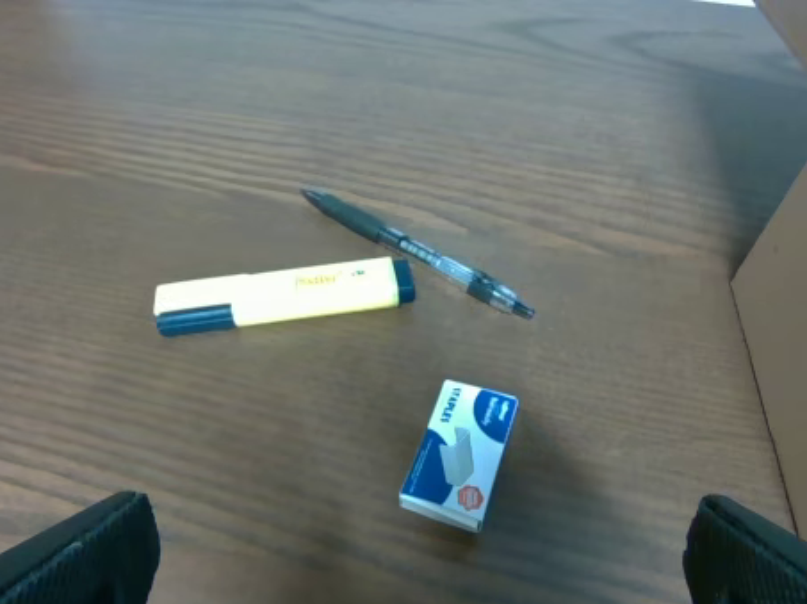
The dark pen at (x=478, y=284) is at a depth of 11 inches.
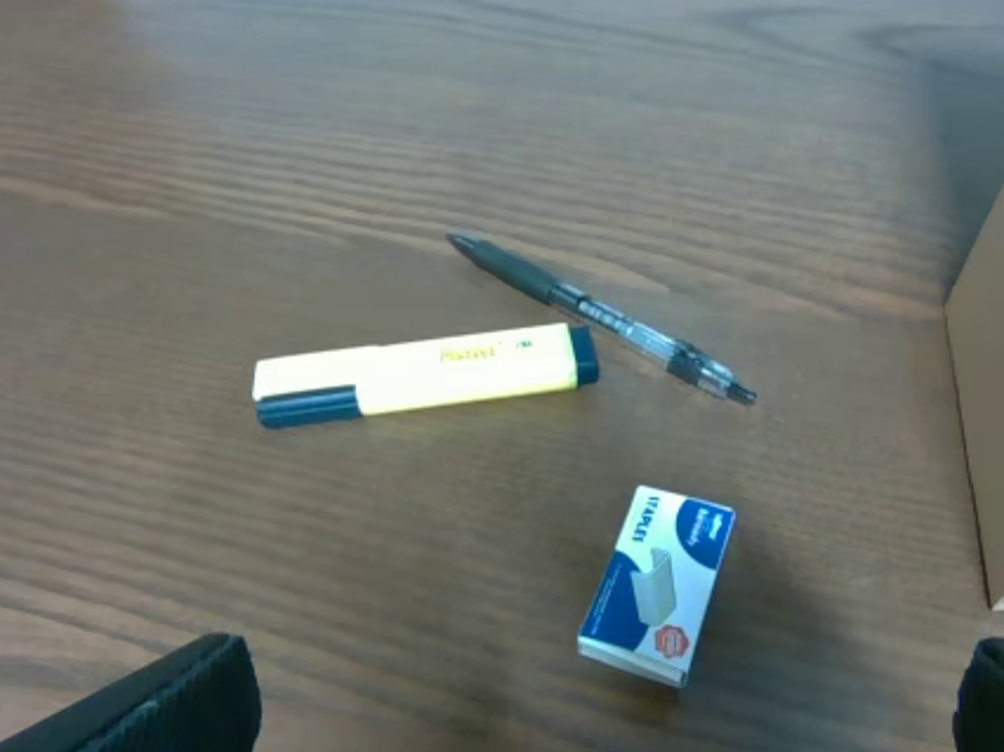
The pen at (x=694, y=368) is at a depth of 11 inches.
